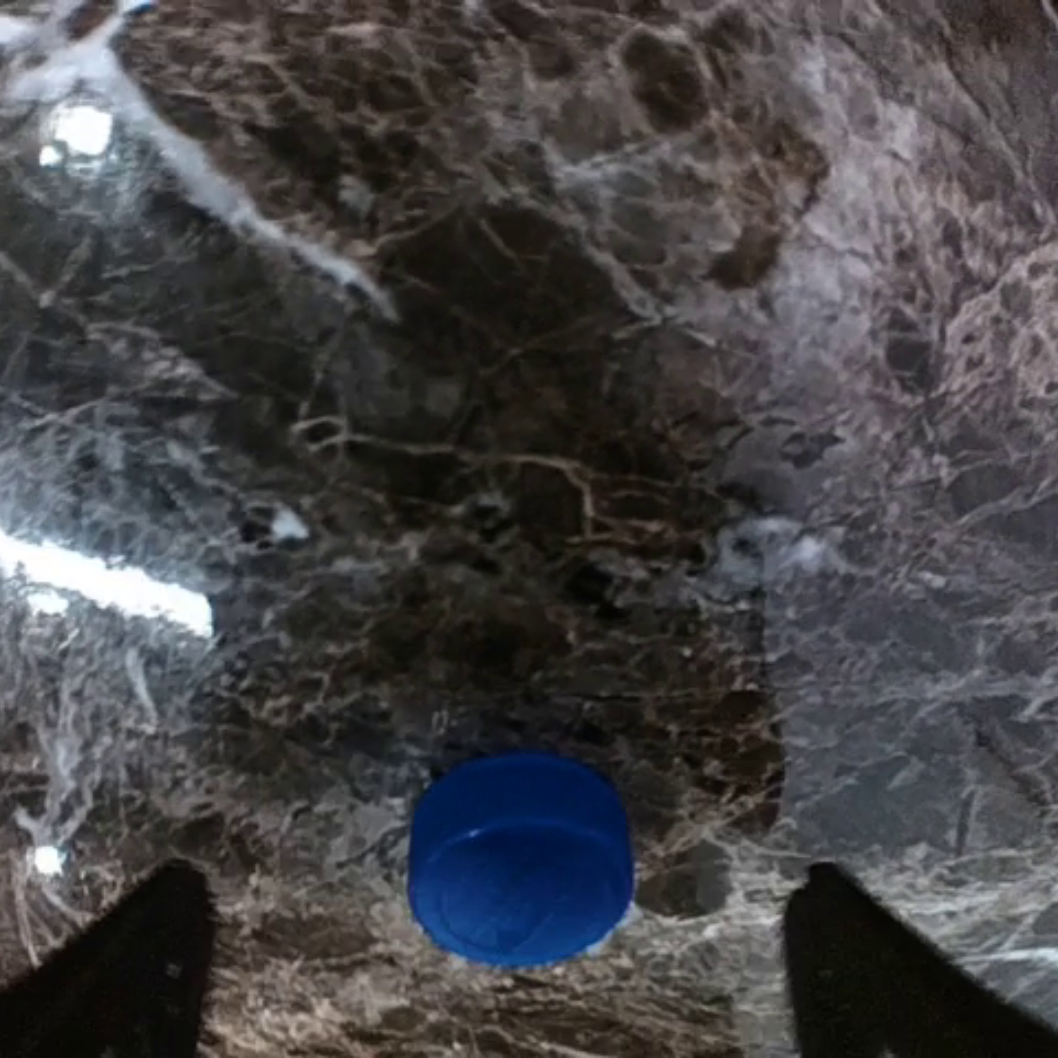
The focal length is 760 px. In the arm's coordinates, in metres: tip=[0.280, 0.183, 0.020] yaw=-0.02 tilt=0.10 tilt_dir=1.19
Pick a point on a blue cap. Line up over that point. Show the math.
Blue cap: pixel (523, 849)
Where the gripper would land: (502, 914)
Gap right in the image ≈ 0.003 m
Gap up in the image ≈ 0.016 m
Image right, in the arm's axes = (cos(yaw), sin(yaw)) = (cos(-0.02), sin(-0.02)) = (1.000, -0.020)
Image up, in the arm's axes = (-sin(yaw), cos(yaw)) = (0.020, 1.000)
Move = gap right × image right + gap up × image up = 0.003 × (1.000, -0.020) + 0.016 × (0.020, 1.000) = (0.003, 0.016) m
New position = tip + move = (0.280, 0.183) + (0.003, 0.016) = (0.283, 0.199) m
Length of the move = √(0.003² + 0.016²) = 0.016 m
Lined up to begin with (within 0.02 m)? 0.016 < 0.02, so yes
